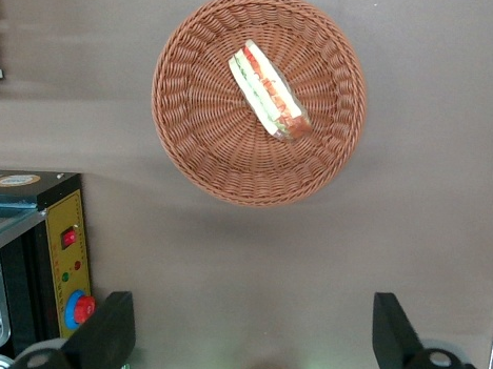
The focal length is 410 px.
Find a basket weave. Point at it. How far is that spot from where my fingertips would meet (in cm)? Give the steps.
Where the fingertips would meet: at (256, 299), depth ≈ 16.3 cm
Basket weave: at (211, 131), depth ≈ 61.2 cm
Ahead = object depth - fingertip depth = 61.2 - 16.3 = 44.9 cm
Right of the fingertips ≈ -10.2 cm
Down from the fingertips ≈ -10.7 cm
Total distance = sqrt(ahead^2 + right^2 + down^2) = sqrt(44.9^2 + (-10.2)^2 + (-10.7)^2) = 47.3 cm
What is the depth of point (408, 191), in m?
0.643
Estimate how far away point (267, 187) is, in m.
0.607
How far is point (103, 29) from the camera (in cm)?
59.0
